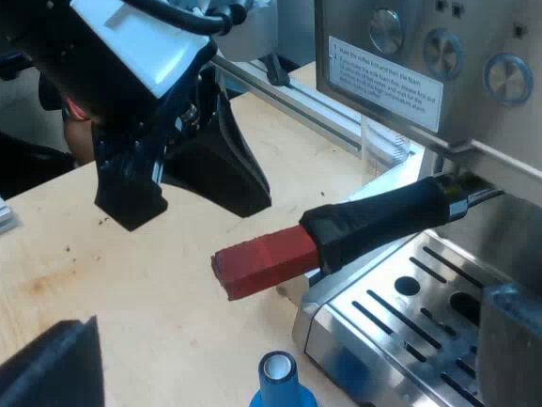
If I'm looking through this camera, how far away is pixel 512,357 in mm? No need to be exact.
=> 91 mm
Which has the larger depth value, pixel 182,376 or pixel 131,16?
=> pixel 182,376
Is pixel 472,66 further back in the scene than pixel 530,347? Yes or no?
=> yes
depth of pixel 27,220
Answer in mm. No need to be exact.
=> 594 mm
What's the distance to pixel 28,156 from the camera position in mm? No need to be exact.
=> 1662 mm
